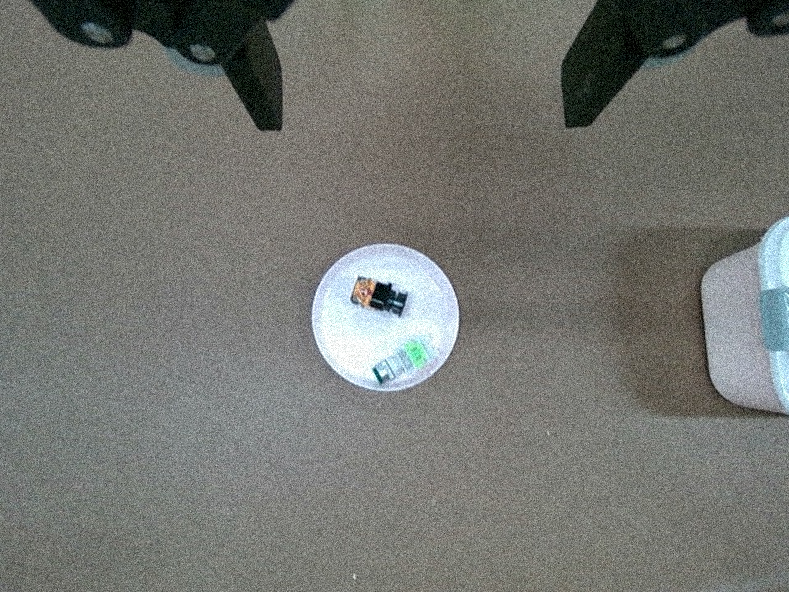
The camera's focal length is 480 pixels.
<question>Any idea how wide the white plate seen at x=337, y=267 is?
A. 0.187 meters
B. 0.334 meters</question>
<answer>A</answer>
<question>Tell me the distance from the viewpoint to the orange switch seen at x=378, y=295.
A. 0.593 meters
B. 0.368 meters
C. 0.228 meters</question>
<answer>A</answer>
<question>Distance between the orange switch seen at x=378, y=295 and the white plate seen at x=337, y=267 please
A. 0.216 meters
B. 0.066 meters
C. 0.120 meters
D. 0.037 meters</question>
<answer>B</answer>
